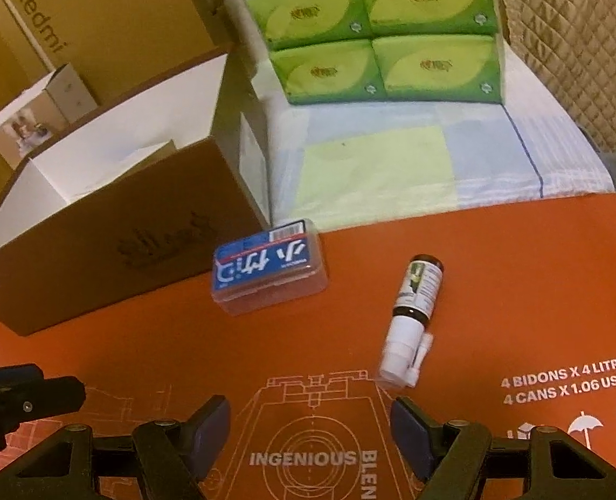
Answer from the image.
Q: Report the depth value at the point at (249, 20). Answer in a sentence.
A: The camera is separated from the point at (249, 20) by 59 cm.
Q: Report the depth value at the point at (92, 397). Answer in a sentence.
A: The camera is separated from the point at (92, 397) by 30 cm.
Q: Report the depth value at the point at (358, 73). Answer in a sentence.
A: The camera is separated from the point at (358, 73) by 43 cm.
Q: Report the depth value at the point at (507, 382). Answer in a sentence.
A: The camera is separated from the point at (507, 382) by 21 cm.
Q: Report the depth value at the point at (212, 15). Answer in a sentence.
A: The camera is separated from the point at (212, 15) by 51 cm.
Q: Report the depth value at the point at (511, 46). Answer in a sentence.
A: The camera is separated from the point at (511, 46) by 52 cm.
